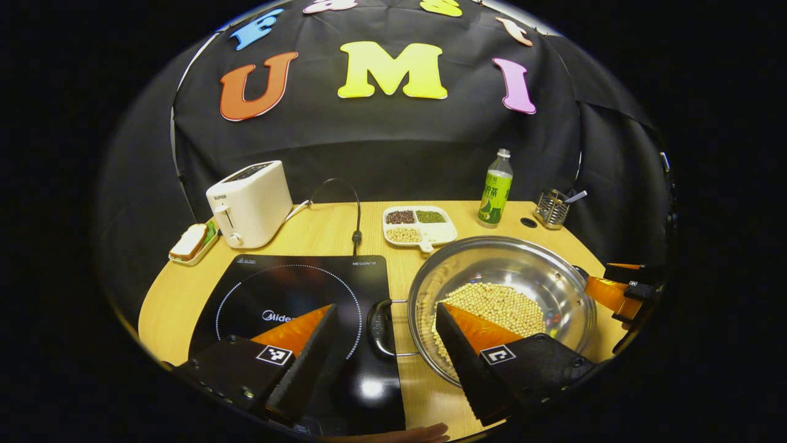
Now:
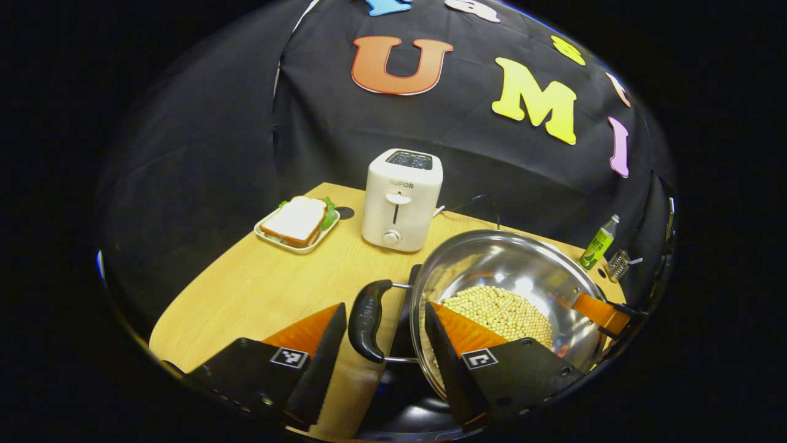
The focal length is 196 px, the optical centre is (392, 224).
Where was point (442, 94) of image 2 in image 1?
[292, 100]
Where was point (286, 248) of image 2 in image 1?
[184, 263]
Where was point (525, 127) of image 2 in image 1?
[380, 100]
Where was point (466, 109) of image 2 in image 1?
[315, 105]
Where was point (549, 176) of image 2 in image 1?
[421, 138]
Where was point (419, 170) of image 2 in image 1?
[240, 181]
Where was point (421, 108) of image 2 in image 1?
[278, 120]
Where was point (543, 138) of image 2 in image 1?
[405, 103]
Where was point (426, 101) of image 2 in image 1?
[281, 112]
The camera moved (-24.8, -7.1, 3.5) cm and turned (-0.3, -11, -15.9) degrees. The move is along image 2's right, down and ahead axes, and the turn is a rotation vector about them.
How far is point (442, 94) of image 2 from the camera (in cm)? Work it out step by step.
Same point in image 1: (292, 100)
Lens distortion: too large to triangulate
Depth by eye ≈ 45.3 cm
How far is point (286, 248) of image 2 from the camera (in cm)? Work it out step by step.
Same point in image 1: (184, 263)
Lens distortion: too large to triangulate
Depth by eye ≈ 30.1 cm
